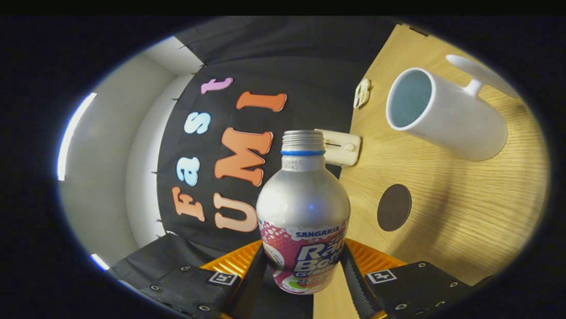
the bottle width - 6.0 centimetres
